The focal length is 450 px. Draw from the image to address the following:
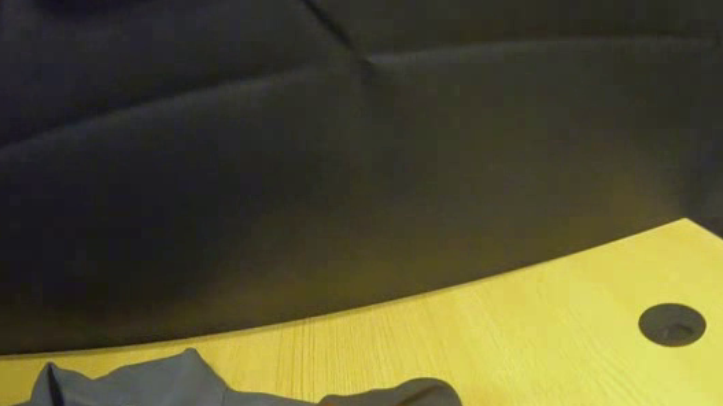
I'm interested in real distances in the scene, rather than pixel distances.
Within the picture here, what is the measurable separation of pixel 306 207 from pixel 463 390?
17.2 centimetres

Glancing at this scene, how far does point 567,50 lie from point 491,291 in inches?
8.77

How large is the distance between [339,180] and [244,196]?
0.203ft

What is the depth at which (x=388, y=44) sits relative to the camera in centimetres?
23.2

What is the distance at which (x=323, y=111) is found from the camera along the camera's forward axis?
0.249 meters

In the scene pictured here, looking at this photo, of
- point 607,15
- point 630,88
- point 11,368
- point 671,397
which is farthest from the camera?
point 11,368

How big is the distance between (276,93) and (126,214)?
5.35 inches

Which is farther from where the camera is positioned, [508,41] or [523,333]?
[523,333]

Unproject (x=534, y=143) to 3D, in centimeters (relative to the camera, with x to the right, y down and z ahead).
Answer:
(12.2, -4.8, 29.0)

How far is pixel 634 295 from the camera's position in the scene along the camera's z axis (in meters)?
0.297

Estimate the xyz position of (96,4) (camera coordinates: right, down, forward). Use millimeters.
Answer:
(-141, -122, 182)

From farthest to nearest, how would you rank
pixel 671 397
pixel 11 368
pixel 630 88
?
pixel 11 368
pixel 630 88
pixel 671 397

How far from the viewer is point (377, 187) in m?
0.288

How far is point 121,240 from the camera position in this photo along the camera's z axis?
27.4 cm

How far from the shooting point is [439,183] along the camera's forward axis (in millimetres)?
296

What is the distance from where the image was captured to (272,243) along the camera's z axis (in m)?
0.301

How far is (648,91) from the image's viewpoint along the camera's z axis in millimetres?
281

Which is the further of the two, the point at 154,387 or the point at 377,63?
the point at 154,387

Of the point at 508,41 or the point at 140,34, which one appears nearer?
the point at 140,34

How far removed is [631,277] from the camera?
1.044 feet

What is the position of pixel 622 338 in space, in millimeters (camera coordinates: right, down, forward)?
(185, 106, 258)

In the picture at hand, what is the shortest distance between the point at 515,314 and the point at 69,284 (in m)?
0.355

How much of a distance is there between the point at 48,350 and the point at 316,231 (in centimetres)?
32.9
